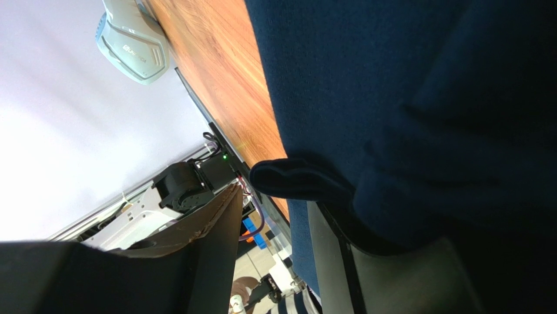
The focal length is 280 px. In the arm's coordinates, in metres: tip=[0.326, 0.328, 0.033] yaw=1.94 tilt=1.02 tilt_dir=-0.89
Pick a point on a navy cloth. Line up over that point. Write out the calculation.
Navy cloth: at (412, 82)
Spot straight below the gripper: (292, 176)
Offset right in the image ≈ 0.024 m
Offset up in the image ≈ 0.097 m
Image right, in the arm's axes = (cos(yaw), sin(yaw)) = (cos(1.94), sin(1.94)) = (-0.361, 0.933)
Image up, in the arm's axes = (-sin(yaw), cos(yaw)) = (-0.933, -0.361)
Move = offset right × image right + offset up × image up = 0.024 × (-0.361, 0.933) + 0.097 × (-0.933, -0.361) = (-0.099, -0.013) m
Goal = tip + move = (0.326, 0.328) + (-0.099, -0.013) = (0.227, 0.315) m
Distance to move = √((-0.099)² + (-0.013)²) = 0.100 m
Lined up before moving (within 0.02 m)? 0.100 ≥ 0.02, so no
